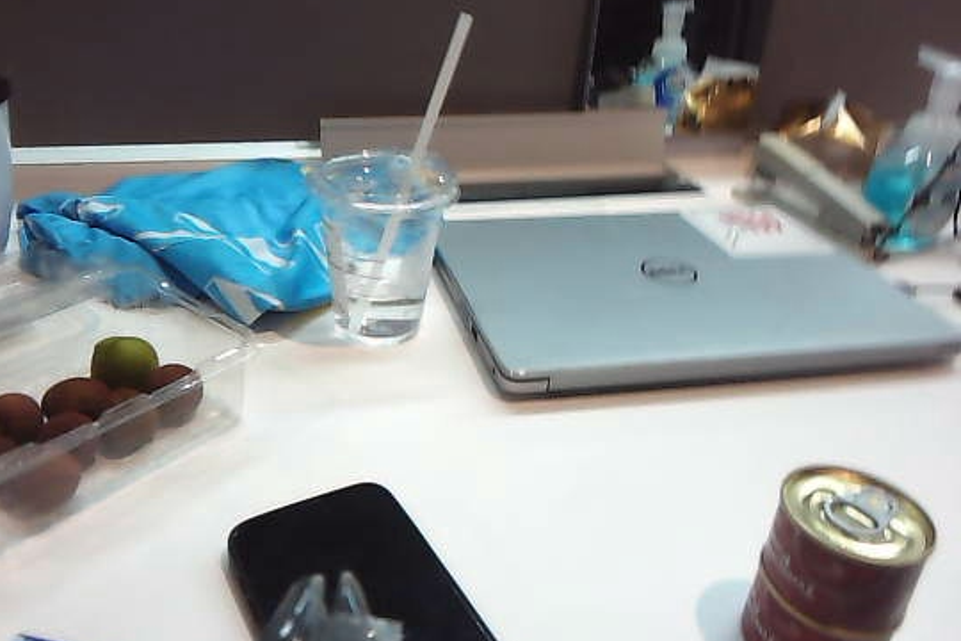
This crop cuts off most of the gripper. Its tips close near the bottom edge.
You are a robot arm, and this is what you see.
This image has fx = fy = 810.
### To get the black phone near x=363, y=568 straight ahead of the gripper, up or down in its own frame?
down

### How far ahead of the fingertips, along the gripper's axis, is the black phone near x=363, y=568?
182mm

